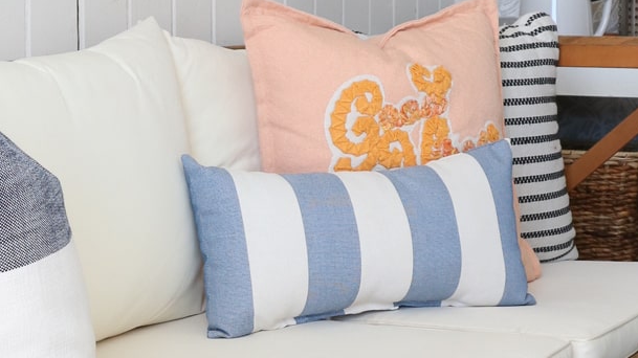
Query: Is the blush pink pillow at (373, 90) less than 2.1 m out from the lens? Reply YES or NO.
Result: NO
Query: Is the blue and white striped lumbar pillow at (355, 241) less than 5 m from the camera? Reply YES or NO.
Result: YES
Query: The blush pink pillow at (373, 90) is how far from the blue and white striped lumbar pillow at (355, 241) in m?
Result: Around 0.25 m
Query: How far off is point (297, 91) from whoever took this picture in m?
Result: Around 3.57 m
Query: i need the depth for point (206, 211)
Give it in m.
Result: Around 3.43 m
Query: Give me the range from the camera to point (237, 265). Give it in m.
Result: Around 3.40 m
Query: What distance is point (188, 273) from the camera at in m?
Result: Around 3.50 m
